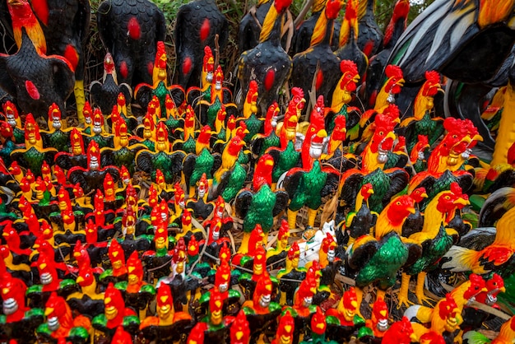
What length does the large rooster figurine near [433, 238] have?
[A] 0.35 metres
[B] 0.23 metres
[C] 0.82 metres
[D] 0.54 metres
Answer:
A
